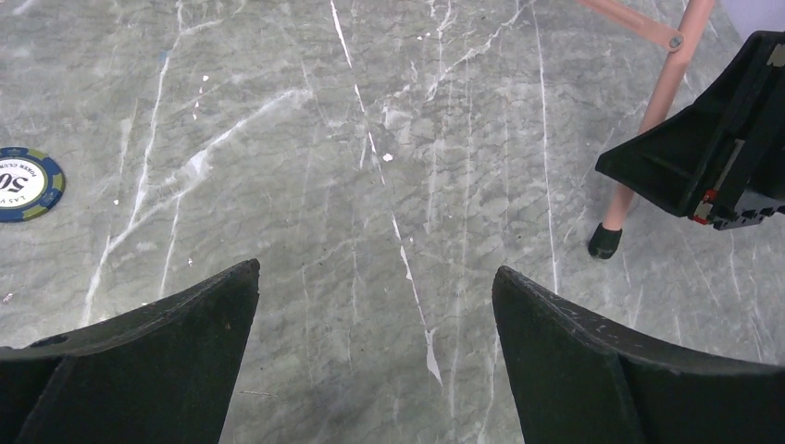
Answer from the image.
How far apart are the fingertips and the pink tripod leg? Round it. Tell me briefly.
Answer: Distance is 23 cm.
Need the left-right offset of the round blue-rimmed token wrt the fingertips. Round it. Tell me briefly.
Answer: It's 18 cm to the left.
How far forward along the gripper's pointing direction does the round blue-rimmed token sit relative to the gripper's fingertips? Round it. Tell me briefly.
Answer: About 6 cm.
